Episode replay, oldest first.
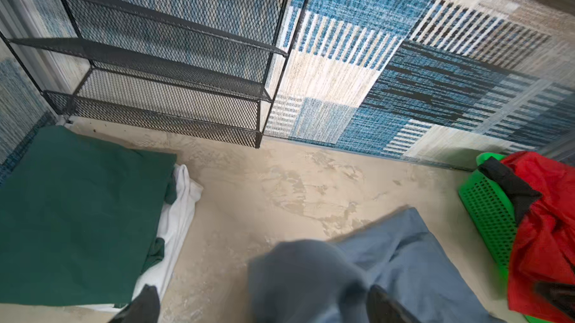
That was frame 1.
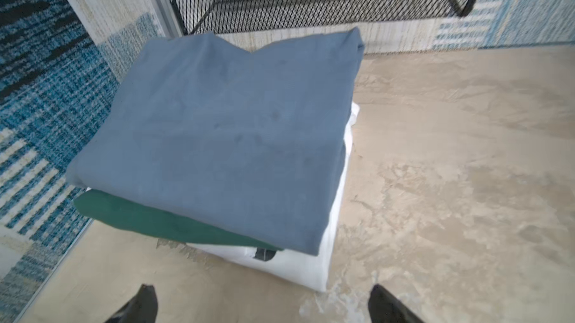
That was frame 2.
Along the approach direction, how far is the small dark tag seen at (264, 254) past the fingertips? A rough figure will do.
2 inches.

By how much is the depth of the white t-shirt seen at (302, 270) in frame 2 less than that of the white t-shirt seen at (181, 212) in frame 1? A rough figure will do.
8 inches.

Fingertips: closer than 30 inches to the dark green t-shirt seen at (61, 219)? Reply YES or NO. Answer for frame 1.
YES.

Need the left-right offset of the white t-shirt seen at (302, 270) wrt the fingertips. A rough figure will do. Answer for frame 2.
1 inch to the right.

